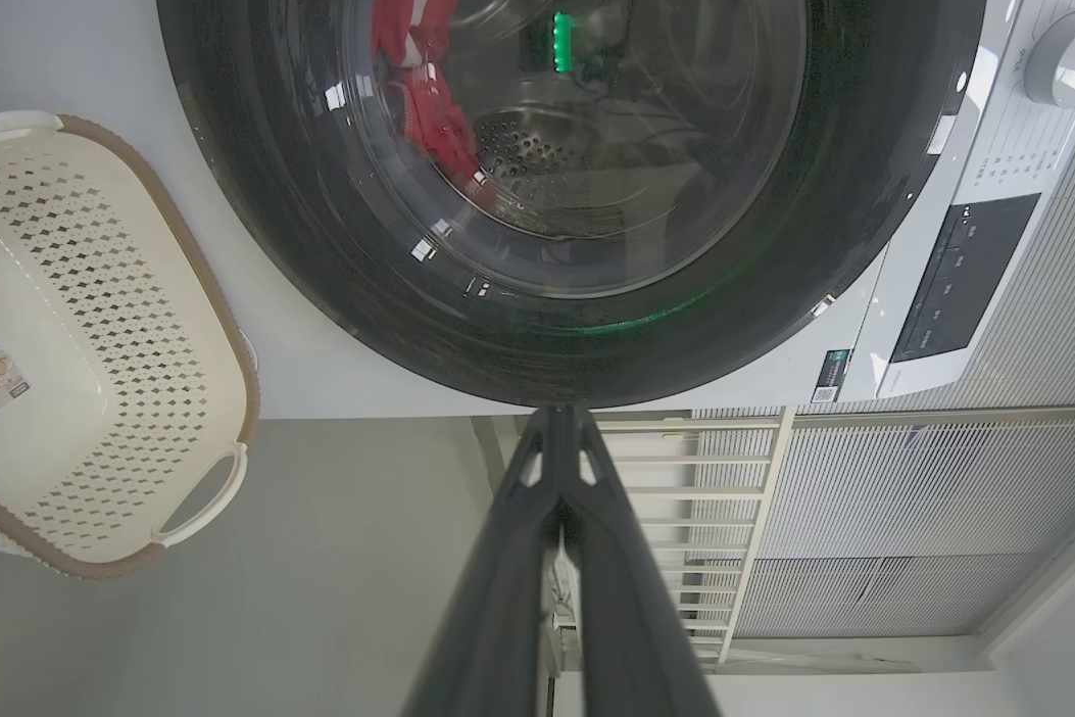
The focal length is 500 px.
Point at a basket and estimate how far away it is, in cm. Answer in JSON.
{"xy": [85, 396], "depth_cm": 44.3}
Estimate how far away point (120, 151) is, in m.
0.351
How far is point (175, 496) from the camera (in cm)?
40.0
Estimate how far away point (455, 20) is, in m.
0.381
